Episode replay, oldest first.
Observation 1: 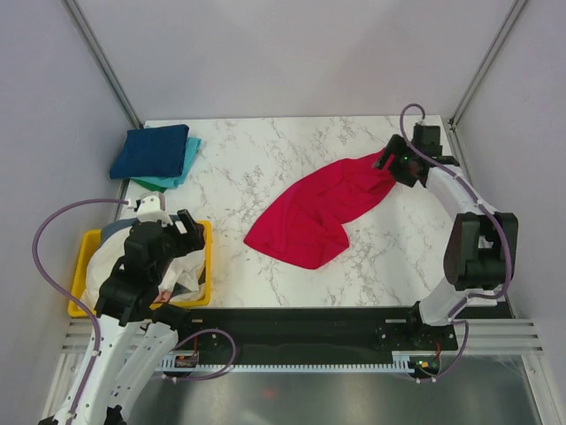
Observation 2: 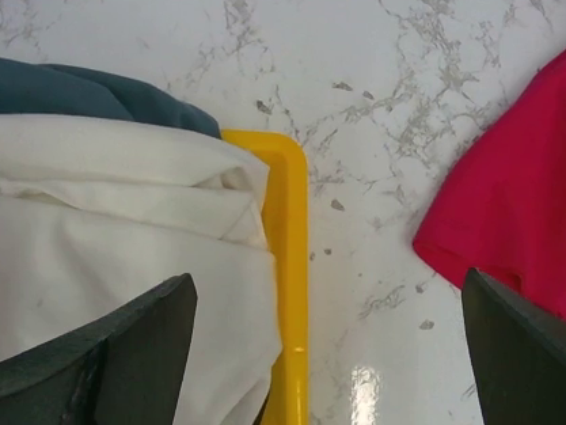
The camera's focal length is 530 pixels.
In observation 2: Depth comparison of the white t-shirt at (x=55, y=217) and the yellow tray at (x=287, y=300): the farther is the yellow tray.
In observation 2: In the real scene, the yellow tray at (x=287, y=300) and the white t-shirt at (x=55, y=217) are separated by 4.8 inches, point to point.
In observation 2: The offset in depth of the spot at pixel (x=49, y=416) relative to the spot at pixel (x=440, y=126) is -12.8 inches.
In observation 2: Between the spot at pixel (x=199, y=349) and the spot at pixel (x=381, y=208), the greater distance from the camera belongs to the spot at pixel (x=381, y=208).
